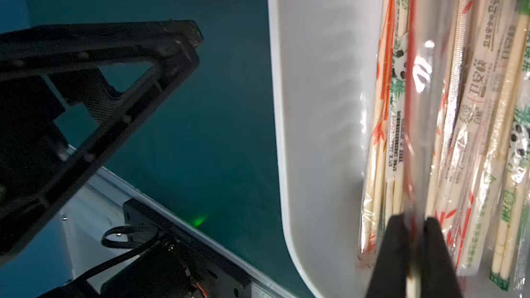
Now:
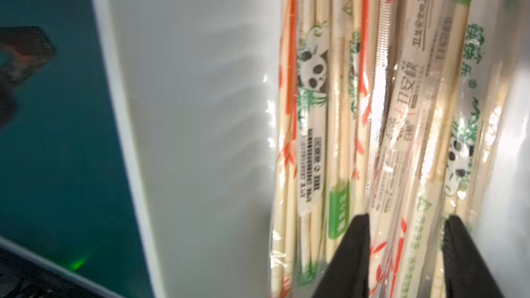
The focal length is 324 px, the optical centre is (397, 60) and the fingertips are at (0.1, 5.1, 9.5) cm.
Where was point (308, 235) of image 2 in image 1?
[392, 199]
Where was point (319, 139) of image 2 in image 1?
[405, 120]
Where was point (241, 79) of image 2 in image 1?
[344, 73]
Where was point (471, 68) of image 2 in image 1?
out of view
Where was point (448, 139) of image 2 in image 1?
[511, 123]
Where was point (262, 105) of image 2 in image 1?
[357, 95]
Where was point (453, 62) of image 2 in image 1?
[516, 61]
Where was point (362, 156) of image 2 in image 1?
[439, 135]
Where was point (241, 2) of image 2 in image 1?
[347, 13]
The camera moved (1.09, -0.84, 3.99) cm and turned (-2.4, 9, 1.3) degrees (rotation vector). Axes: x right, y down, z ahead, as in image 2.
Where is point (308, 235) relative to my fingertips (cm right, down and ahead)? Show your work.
Match in image 1: (392, 199)
Lens distortion: small
Without the rotation = (392, 199) rotated by (2.4, -9, -1.3) degrees = (344, 186)
Parallax in y = 186 − 235 = -49 px
Pixels from centre = 186 − 60 = 126 px
Depth = (focal length × move down − pixels from centre × move ahead) ÷ parallax = (324 × (-0.84) − 126 × 3.99) ÷ (-49) = (-272.16 − 502.74) ÷ (-49) = -774.9 ÷ (-49) = 15.8 cm
Right of the camera ≈ -4.4 cm
Down from the camera ≈ 8.0 cm
From the fingertips = (right, down, depth) − fingertips = (-4.4, 8.0, 15.8) − (0.1, 5.1, 9.5) = (-4.5, 2.9, 6.3) cm
Would closing now pinch that exact spot? no
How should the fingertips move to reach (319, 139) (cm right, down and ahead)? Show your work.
Match in image 1: (405, 120)
Lens distortion: small
Without the rotation = (405, 120) rotated by (2.4, -9, -1.3) degrees = (355, 107)
Parallax in x = 355 − 319 = 36 px
Pixels from centre = 355 − 397 = -42 px
Depth = (focal length × move right − pixels from centre × move ahead) ÷ parallax = (324 × 1.09 − (-42) × 3.99) ÷ 36 = (353.16 − (-167.58)) ÷ 36 = 520.74 ÷ 36 = 14.5 cm
Right of the camera ≈ -3.5 cm
Down from the camera ≈ 3.3 cm
From the fingertips = (right, down, depth) − fingertips = (-3.5, 3.3, 14.5) − (0.1, 5.1, 9.5) = (-3.6, -1.8, 5.0) cm
Would closing now pinch that exact spot? no
